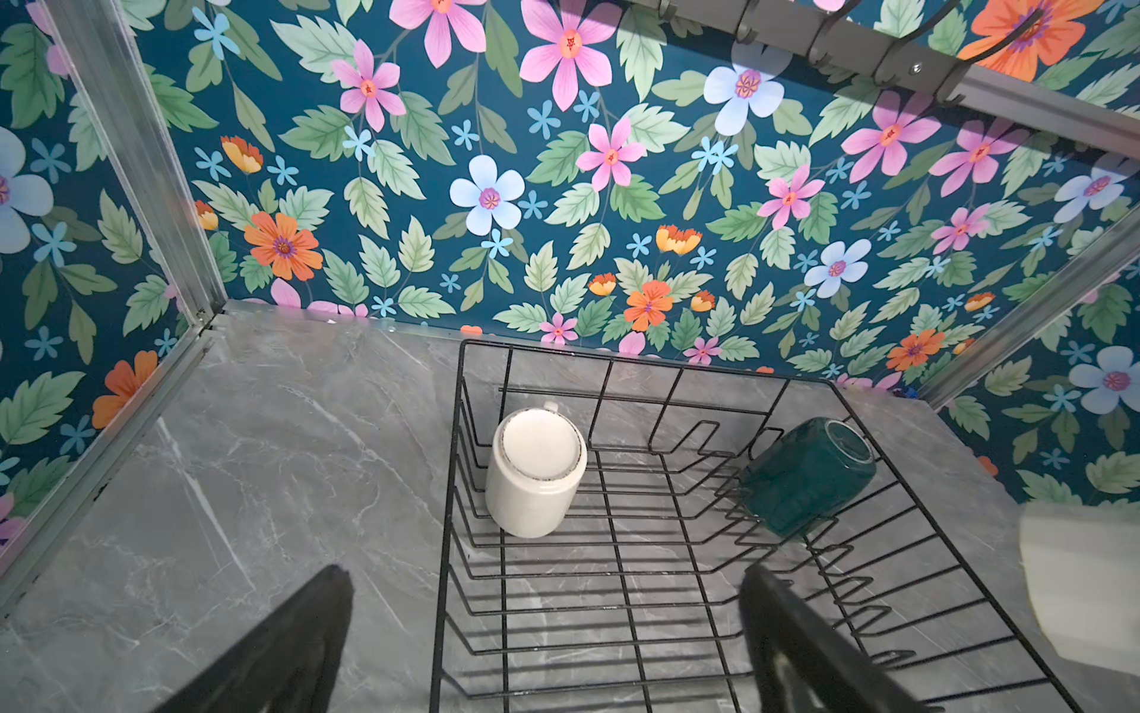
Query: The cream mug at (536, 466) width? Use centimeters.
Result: About 7.6 cm.
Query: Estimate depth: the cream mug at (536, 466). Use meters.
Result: About 0.326 m.
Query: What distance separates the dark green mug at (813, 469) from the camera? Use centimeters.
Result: About 38.0 cm.
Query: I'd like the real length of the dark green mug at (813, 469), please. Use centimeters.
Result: About 12.8 cm.
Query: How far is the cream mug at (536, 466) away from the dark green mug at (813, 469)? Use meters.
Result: About 0.270 m.
